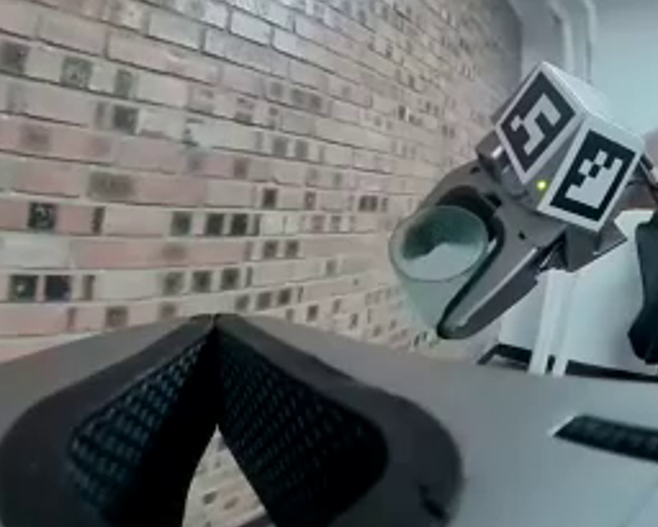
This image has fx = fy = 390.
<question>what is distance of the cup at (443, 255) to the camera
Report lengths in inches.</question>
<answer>Its depth is about 13.0 in.</answer>
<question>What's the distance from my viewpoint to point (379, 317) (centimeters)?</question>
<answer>139.9 cm, roughly.</answer>
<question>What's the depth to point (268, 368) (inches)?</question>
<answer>Its depth is about 3.8 in.</answer>
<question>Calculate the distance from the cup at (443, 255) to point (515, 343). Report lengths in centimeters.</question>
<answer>About 284.3 cm, straight-line.</answer>
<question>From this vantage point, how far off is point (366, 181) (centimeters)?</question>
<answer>Approximately 115.1 cm.</answer>
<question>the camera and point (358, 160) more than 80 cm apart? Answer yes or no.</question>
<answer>Yes.</answer>
